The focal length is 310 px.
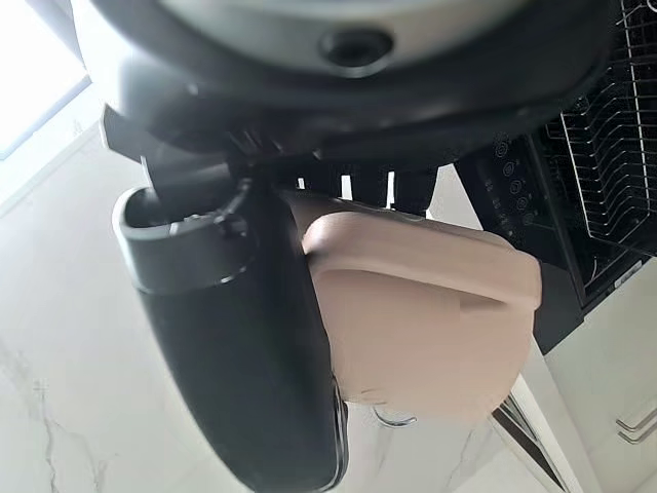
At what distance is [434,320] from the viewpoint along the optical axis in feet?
0.33

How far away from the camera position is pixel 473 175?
0.34 m

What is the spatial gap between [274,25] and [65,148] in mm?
802

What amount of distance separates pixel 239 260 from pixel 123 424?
0.96m

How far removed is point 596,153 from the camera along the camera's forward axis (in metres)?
0.38

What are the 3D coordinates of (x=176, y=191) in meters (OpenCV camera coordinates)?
(-0.029, -0.013, 0.061)

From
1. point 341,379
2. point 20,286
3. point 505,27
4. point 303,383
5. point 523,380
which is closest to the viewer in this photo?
point 505,27

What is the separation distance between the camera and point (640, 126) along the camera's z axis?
38.5 centimetres

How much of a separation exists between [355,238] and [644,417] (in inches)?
38.97

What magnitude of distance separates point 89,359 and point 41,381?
0.388 ft

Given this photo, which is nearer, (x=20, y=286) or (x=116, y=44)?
(x=116, y=44)

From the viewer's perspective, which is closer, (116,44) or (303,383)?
(116,44)

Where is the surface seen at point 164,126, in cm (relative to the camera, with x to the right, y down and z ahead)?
(-2.9, -2.3, 5.6)

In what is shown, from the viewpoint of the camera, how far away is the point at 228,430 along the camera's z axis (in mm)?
73

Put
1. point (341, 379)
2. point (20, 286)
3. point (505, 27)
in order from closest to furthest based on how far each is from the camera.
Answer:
point (505, 27) < point (341, 379) < point (20, 286)

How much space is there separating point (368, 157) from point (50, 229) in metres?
0.83

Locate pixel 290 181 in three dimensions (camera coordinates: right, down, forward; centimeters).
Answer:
(-1.3, -2.7, 11.0)

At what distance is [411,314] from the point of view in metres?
0.10

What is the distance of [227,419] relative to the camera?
72 mm

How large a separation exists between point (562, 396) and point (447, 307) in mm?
617

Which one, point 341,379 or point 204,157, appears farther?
point 341,379

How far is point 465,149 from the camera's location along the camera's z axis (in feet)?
0.21

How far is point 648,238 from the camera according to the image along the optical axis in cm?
45.8
